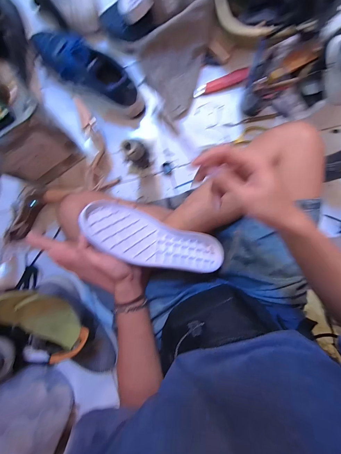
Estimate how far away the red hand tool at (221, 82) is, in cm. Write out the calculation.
Opposite edges: (193, 96), (249, 72)
True size across the line of sight ≈ 16.2 cm
Apparent size = √((249 - 193)² + (96 - 72)²) = 61 px
Focal length ≈ 210 px
Depth = focal length · true size / apparent size = 210 · 16.2 / 61 = 55.8 cm
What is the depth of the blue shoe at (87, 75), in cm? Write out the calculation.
Opposite edges: (32, 35), (144, 112)
True size across the line of sight ≈ 33.0 cm
Apparent size = √((144 - 32)² + (112 - 35)²) = 136 px
Depth = focal length · true size / apparent size = 210 · 33.0 / 136 = 51.0 cm
